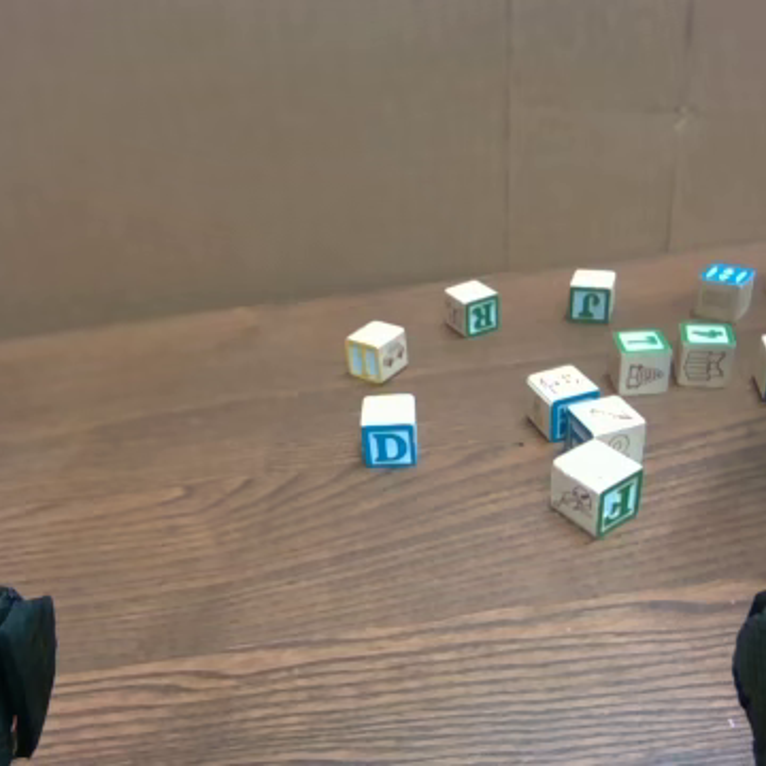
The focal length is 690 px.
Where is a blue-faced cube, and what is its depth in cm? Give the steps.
Location: (388, 411)
Edge pixels: (389, 396), (389, 467)
Apparent size = 467 - 396 = 71 px
Real size ≈ 4.0 cm
Distance from the camera = focal length * real size / apparent size = 690 * 4.0 / 71 = 38.9 cm
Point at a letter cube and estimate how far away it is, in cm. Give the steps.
Location: (594, 475)
Edge pixels: (553, 462), (638, 512)
Apparent size = sqrt((638 - 553)^2 + (512 - 462)^2) = 99 px
Real size ≈ 4.7 cm
Distance from the camera = focal length * real size / apparent size = 690 * 4.7 / 99 = 32.8 cm
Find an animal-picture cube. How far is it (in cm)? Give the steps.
Location: (562, 386)
Edge pixels: (534, 422), (575, 371)
Apparent size = sqrt((575 - 534)^2 + (422 - 371)^2) = 65 px
Real size ≈ 3.8 cm
Distance from the camera = focal length * real size / apparent size = 690 * 3.8 / 65 = 40.3 cm
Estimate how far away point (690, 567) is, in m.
0.305
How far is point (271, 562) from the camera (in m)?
0.338
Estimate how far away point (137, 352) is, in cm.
56.5
